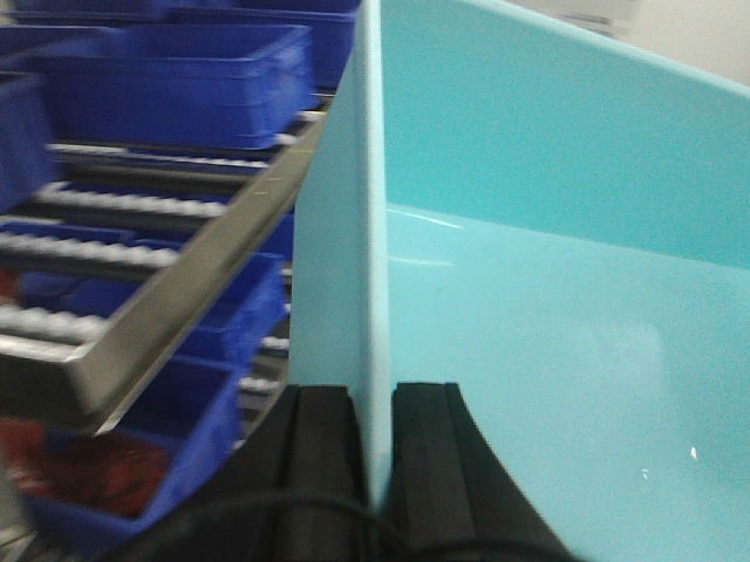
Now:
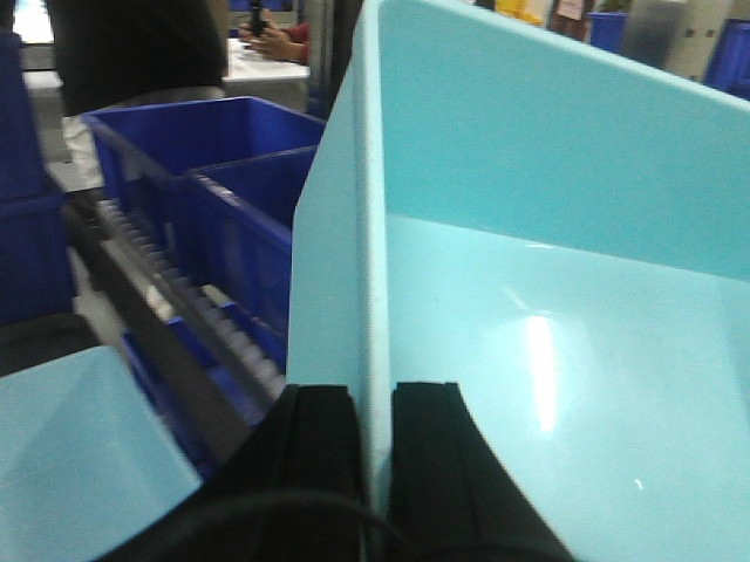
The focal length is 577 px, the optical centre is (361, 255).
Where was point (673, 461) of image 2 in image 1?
[670, 457]
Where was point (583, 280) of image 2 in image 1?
[581, 275]
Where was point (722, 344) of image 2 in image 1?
[720, 340]
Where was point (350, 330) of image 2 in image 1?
[346, 326]
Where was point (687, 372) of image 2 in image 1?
[685, 368]
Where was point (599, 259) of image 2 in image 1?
[597, 254]
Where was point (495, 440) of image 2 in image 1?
[492, 436]
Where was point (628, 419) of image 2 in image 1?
[626, 415]
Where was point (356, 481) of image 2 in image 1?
on the gripper
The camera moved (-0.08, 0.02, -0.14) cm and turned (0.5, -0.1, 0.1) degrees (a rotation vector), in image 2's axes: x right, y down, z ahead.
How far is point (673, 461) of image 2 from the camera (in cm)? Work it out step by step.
Same point in image 1: (670, 457)
Lens distortion: small
Corrected for the turn = (670, 457) rotated by (-0.5, 0.1, -0.1) degrees = (673, 462)
Disparity in y = 462 - 461 = 1 px, too small to triangulate
Estimated depth ≈ 24.3 cm
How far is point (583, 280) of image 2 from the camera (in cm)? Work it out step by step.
Same point in image 1: (581, 275)
Lens distortion: small
Corrected for the turn = (581, 275) rotated by (-0.5, 0.1, -0.1) degrees = (582, 280)
Disparity in x = 582 - 583 = -1 px, too small to triangulate
Estimated depth ≈ 27.0 cm
